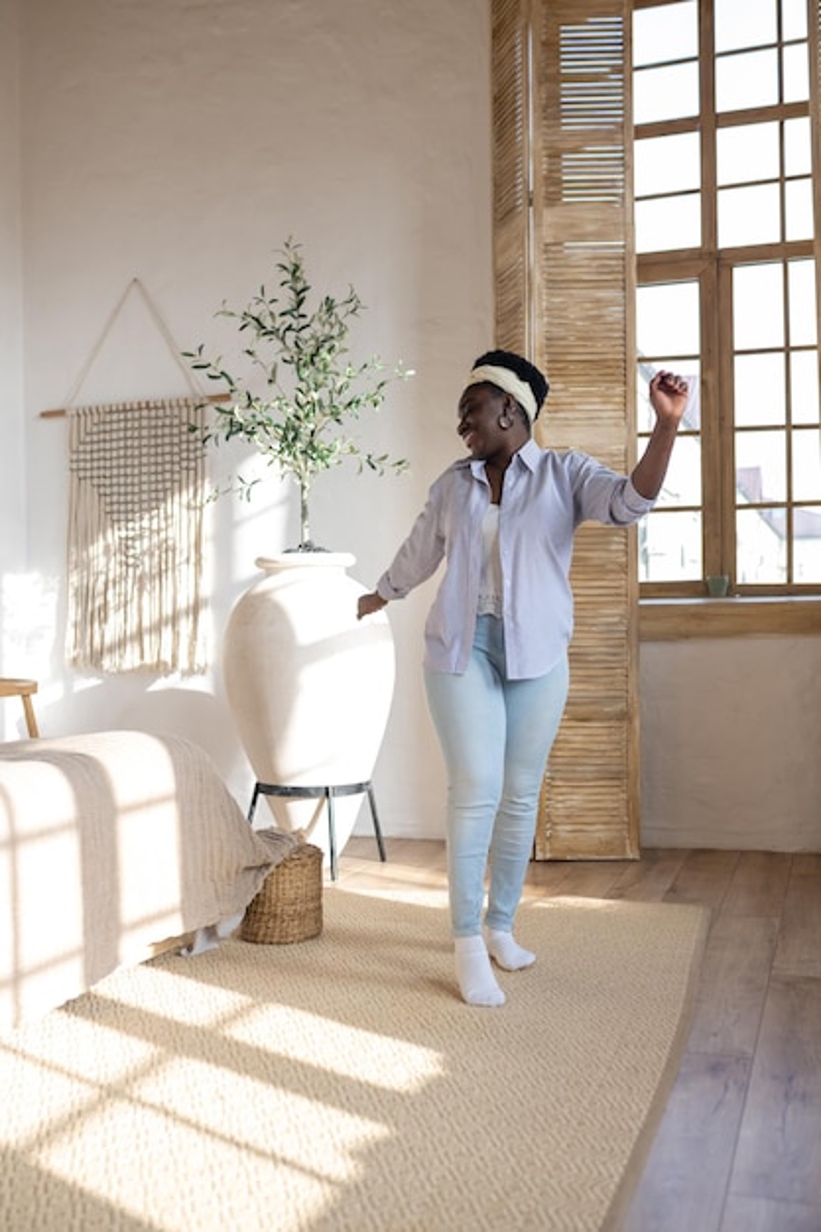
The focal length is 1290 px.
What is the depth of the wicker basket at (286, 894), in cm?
317.8
